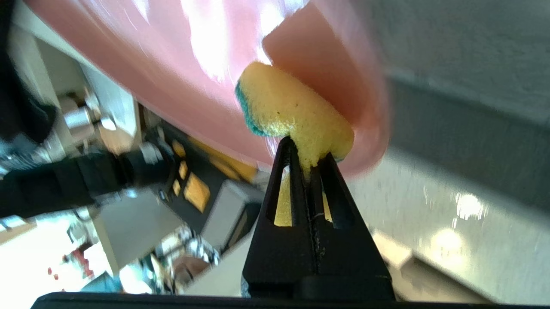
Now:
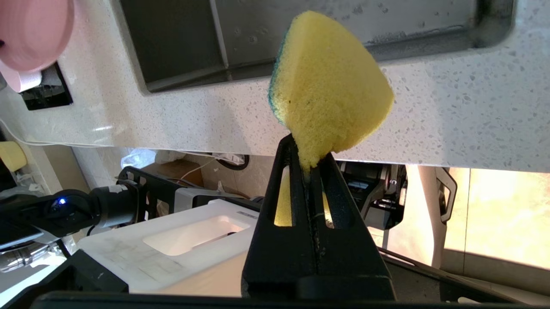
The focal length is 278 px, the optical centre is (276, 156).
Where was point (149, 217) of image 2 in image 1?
[180, 190]
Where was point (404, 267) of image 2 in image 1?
out of view
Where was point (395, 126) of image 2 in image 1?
out of view
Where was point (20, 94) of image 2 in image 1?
out of view
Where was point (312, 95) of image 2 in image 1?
moved
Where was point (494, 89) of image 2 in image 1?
out of view
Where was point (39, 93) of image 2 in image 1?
out of view
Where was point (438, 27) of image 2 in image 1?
out of view
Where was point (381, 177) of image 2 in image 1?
hidden
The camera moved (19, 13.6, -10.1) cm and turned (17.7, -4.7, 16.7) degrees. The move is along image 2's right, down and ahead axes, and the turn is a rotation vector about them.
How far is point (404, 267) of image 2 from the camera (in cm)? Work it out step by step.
Match in image 1: out of view, so can't triangulate
Depth by eye ≈ 33.4 cm
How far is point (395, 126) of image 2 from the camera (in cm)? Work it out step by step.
Match in image 1: out of view, so can't triangulate
Depth by eye ≈ 27.0 cm
